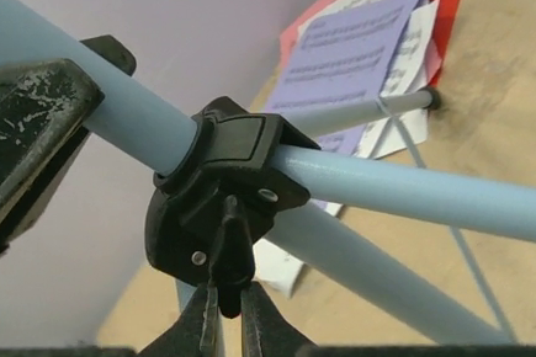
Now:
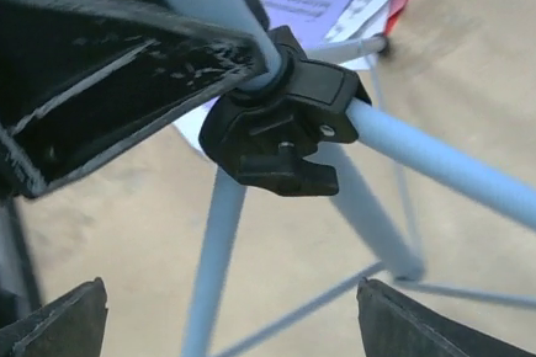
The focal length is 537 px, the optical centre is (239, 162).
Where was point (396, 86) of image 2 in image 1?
[452, 155]
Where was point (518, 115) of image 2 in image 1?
out of view
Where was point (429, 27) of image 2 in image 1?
[470, 84]
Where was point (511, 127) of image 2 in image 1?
out of view
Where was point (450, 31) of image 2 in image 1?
[495, 79]
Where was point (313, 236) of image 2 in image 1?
hidden
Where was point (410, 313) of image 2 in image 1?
on the gripper
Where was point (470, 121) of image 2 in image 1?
out of view
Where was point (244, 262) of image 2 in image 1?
out of view
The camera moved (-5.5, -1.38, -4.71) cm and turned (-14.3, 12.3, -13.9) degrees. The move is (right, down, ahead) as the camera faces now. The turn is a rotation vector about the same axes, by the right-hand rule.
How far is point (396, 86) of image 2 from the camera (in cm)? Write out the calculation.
In image 1: (452, 155)
Lens distortion: small
Without the rotation = (452, 155) rotated by (14.3, -12.3, 13.9) degrees = (343, 60)
Parallax in x = 343 − 396 = -53 px
Pixels from centre = 343 − 239 = 104 px
Depth = (focal length × move right − pixels from centre × move ahead) / parallax = (537 × (-5.5) − 104 × (-4.71)) / (-53) = (-2953.5 − (-489.84)) / (-53) = -2463.66 / (-53) = 46.5 cm
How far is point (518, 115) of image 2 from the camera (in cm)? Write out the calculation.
In image 1: out of view, so can't triangulate
Depth by eye ≈ 39.7 cm
